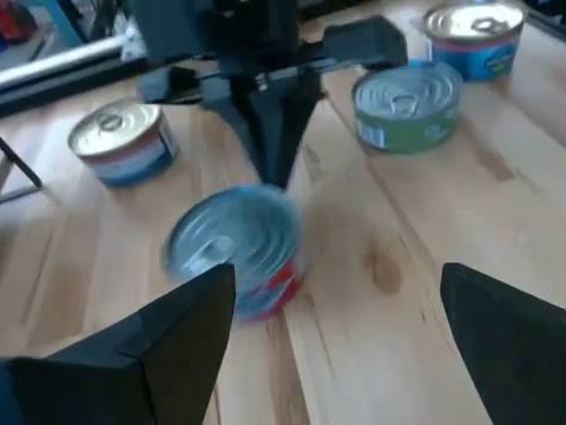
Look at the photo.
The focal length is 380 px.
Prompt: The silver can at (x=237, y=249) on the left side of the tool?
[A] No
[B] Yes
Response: B

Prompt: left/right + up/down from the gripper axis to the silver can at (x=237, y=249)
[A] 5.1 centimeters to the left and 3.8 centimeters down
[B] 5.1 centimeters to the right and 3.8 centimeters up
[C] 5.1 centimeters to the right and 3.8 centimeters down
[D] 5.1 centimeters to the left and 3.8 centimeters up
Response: A

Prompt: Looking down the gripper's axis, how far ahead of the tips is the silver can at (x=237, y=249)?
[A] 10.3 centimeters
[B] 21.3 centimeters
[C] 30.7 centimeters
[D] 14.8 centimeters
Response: A

